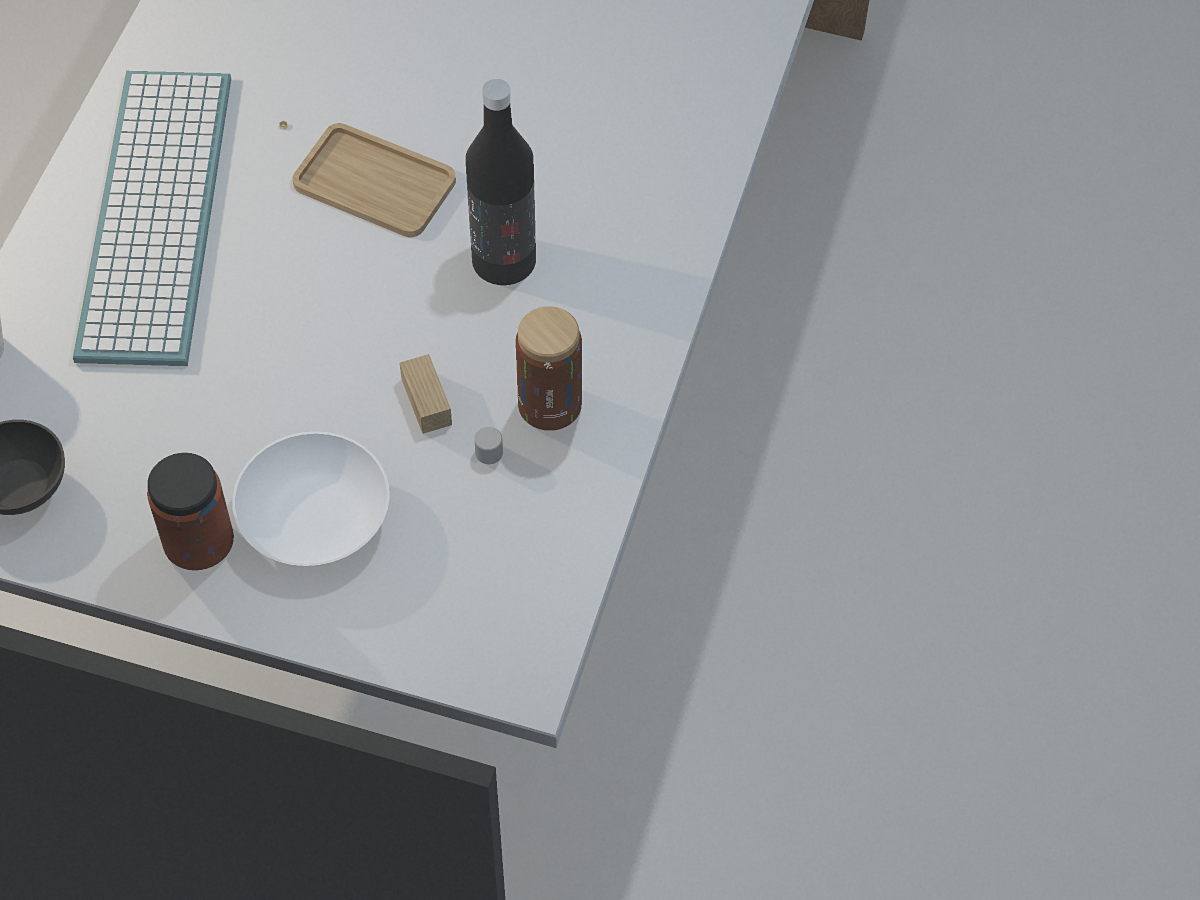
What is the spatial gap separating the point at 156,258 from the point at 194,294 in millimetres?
71

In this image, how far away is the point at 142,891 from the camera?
245.8 centimetres

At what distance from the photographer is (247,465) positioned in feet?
8.05

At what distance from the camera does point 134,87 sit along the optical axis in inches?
109.04

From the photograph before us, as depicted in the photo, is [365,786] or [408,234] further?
[408,234]

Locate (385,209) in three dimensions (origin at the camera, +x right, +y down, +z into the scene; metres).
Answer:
(-0.257, -0.288, 2.689)

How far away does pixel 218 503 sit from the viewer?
2.35 metres

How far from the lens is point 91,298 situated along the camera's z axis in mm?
2598

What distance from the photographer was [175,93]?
2765mm

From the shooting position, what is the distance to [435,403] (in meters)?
2.50

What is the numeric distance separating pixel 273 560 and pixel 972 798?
1.05 meters

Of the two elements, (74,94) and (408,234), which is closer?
(408,234)

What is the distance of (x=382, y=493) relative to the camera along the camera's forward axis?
2.45 m

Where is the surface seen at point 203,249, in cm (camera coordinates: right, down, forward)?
(-46.7, -23.6, 264.4)

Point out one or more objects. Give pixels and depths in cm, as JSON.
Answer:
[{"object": "block", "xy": [425, 393], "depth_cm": 251.2}, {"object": "jar", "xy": [549, 368], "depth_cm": 241.5}]

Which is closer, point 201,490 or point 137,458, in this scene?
point 201,490

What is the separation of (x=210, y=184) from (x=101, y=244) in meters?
0.15

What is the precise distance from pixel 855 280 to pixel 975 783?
834 millimetres
